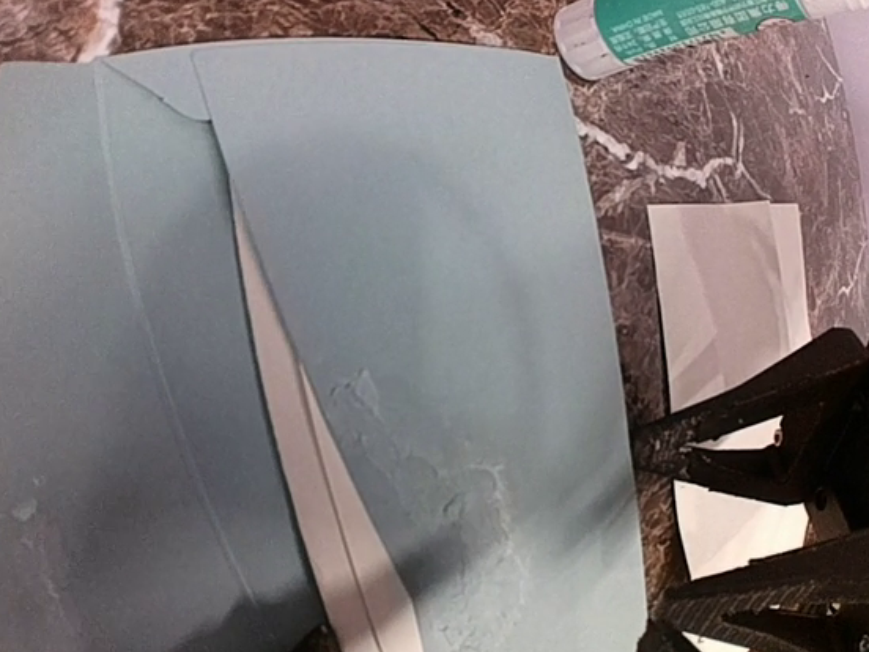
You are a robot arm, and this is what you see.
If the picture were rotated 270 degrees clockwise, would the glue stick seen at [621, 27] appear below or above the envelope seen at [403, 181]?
above
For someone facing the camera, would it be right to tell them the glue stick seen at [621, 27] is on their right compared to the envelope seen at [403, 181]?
no
